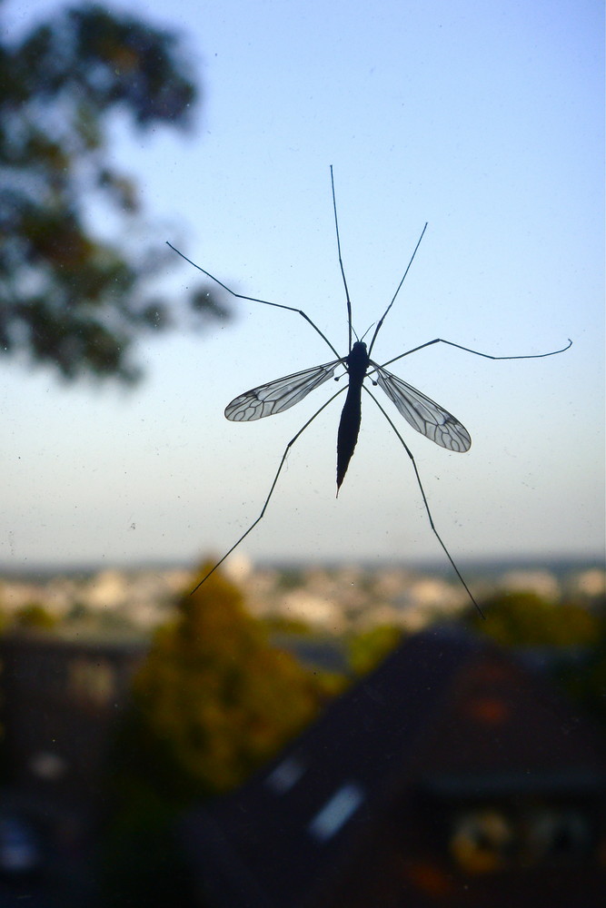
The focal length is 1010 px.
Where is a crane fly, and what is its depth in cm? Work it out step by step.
Pixel: (352, 406)
Edges: (171, 246), (469, 439)
Size in the image = sqrt((469 - 171)^2 + (439 - 246)^2) = 355 px
Real size ≈ 4.6 cm
Depth = focal length * real size / size in the image = 1010 * 4.6 / 355 = 13.1 cm
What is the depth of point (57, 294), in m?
0.128
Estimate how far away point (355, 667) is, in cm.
12.3
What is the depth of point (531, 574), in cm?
12.4
